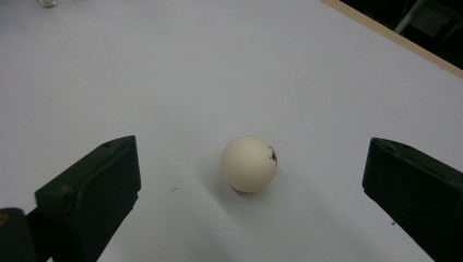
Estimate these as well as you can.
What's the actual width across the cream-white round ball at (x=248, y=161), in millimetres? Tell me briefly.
The estimated width of the cream-white round ball at (x=248, y=161) is 37 millimetres.

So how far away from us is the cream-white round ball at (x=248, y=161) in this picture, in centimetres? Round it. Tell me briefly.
Looking through the camera, the cream-white round ball at (x=248, y=161) is about 15 centimetres away.

